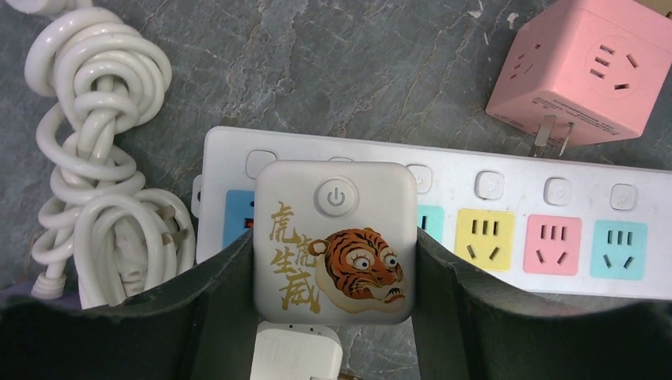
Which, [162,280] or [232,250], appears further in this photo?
[162,280]

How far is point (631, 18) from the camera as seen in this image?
0.543ft

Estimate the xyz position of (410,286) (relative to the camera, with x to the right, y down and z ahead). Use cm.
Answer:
(2.4, 3.2, 11.7)

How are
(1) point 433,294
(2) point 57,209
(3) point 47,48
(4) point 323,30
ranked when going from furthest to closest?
(4) point 323,30 > (2) point 57,209 > (3) point 47,48 > (1) point 433,294

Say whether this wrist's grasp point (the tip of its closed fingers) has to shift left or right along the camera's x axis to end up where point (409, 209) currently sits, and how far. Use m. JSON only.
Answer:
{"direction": "right", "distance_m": 0.025}

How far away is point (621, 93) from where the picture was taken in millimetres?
166

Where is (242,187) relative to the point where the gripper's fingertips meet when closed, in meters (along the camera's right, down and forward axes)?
(-0.050, -0.021, 0.031)

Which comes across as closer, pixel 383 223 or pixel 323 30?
pixel 383 223

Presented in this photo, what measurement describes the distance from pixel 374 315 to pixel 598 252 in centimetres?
16.3

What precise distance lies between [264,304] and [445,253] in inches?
2.46

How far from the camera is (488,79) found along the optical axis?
0.726 ft

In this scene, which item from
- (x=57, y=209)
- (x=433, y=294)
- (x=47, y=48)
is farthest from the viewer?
(x=57, y=209)

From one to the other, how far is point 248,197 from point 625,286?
22.4 centimetres

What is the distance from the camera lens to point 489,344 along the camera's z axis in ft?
0.221

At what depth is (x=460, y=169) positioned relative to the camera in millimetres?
190

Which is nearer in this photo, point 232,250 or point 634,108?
point 232,250

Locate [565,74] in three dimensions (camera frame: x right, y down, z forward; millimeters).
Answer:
(107, -56, 163)

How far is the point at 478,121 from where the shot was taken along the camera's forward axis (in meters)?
0.221

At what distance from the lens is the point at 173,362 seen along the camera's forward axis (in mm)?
64

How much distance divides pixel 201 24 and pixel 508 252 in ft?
0.733

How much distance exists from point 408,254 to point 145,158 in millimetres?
169

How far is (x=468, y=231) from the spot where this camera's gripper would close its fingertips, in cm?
8.4

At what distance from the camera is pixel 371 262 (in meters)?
0.116

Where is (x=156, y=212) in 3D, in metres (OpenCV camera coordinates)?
(-0.099, 0.011, 0.182)

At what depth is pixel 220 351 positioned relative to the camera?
87mm

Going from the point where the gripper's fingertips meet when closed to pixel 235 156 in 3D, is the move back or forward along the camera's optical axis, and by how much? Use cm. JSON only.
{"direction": "forward", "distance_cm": 3.1}

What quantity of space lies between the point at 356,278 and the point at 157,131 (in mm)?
159
